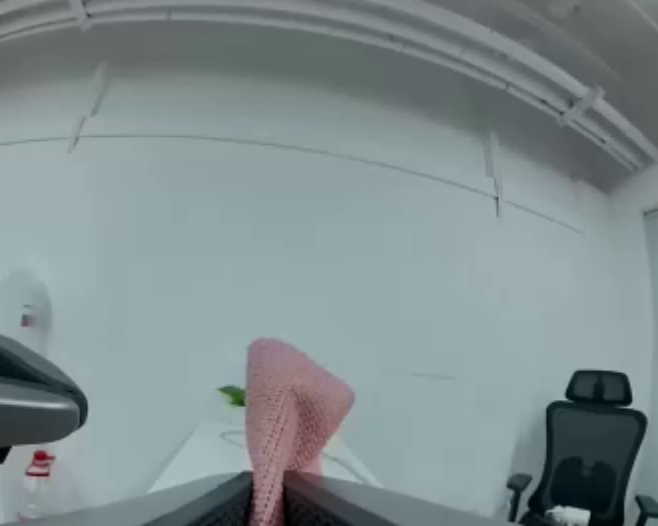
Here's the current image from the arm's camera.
How far back is the spot at (x=347, y=158) relative to the spot at (x=62, y=367), as seen by the camera?

Around 0.62 m.

what's the real distance the spot at (x=347, y=158) to the spot at (x=467, y=256)

Around 0.84 m.

how far is it the spot at (x=218, y=140) to the spot at (x=521, y=309)

Around 1.95 m.

What is the distance between the camera and the spot at (x=467, y=256)?

Around 1.67 m.

Let me know the depth of the spot at (x=521, y=309).

Around 1.67 m.

From the camera, how far is the spot at (x=475, y=281)?

Around 1.64 m.

